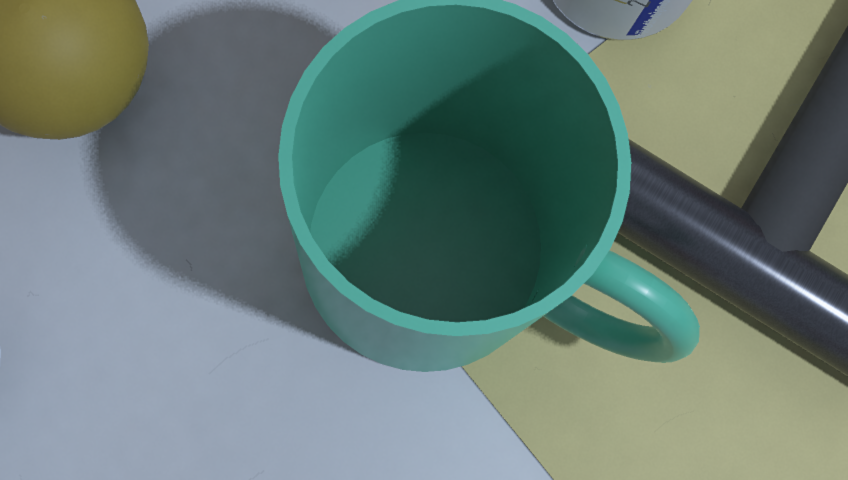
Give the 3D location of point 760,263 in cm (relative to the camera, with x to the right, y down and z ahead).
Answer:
(10.1, 0.7, 34.5)

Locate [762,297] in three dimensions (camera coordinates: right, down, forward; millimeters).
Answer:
(103, 17, 347)

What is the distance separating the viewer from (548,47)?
0.884ft

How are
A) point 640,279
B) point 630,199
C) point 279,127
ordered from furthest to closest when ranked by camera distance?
point 279,127, point 630,199, point 640,279

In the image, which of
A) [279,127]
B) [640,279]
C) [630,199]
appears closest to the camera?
[640,279]

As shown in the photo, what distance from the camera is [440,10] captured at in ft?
0.875

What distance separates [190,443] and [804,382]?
7.65 inches

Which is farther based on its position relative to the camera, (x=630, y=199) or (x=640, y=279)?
(x=630, y=199)

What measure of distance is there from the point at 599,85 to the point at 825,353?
0.457 feet

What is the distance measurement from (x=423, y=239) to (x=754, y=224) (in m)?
0.102

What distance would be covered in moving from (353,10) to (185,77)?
0.060m

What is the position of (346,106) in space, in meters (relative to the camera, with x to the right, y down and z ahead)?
(-0.021, -0.036, 0.307)

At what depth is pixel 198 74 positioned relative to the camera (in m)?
0.373

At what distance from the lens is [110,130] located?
36.8 cm

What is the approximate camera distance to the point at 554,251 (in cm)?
33.7

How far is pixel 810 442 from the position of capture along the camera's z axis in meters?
0.362

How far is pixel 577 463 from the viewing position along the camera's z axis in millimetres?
356

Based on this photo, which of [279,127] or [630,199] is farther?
[279,127]

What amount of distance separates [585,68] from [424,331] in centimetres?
7.1

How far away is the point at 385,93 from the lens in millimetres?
319

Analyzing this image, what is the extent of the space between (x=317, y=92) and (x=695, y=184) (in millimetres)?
138

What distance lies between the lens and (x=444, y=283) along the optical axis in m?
0.360

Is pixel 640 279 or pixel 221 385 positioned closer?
pixel 640 279
